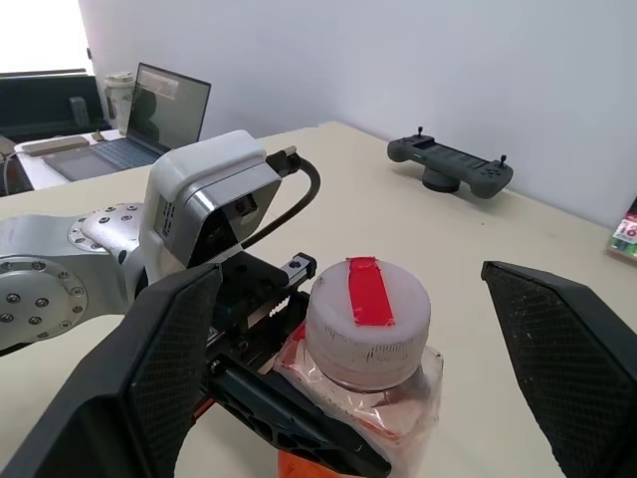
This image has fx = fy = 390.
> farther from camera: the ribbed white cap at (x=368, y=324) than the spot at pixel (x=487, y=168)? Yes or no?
no
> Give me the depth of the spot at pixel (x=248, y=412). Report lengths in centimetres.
About 14.2 centimetres.
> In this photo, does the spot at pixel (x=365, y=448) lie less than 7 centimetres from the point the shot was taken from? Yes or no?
no
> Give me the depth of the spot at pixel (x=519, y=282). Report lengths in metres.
About 0.087 metres.
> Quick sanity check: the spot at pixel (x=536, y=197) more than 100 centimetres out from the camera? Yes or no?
no
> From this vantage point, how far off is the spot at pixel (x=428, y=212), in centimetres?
60.0 centimetres or so.
